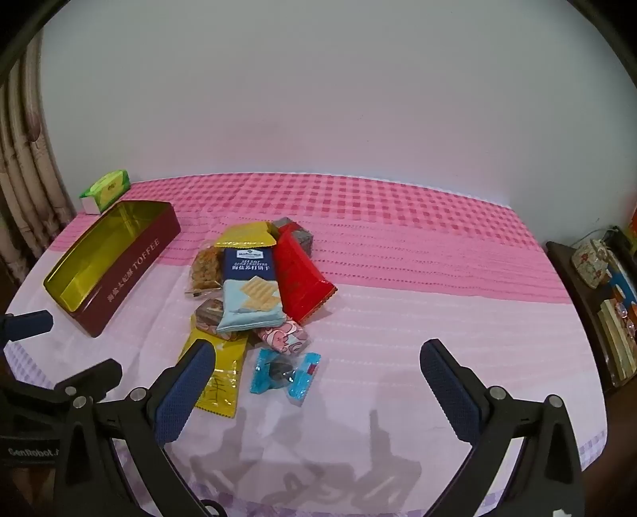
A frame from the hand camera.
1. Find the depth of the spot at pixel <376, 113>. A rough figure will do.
40 cm.
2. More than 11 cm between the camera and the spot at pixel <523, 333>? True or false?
True.
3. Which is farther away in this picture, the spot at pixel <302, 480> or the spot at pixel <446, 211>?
The spot at pixel <446, 211>.
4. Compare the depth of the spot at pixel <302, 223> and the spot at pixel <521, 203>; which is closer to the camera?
The spot at pixel <302, 223>.
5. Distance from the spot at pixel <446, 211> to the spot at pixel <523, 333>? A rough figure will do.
27 cm.
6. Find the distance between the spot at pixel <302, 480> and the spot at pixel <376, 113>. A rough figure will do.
55 cm.
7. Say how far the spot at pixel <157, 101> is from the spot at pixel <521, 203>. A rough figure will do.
93 cm.
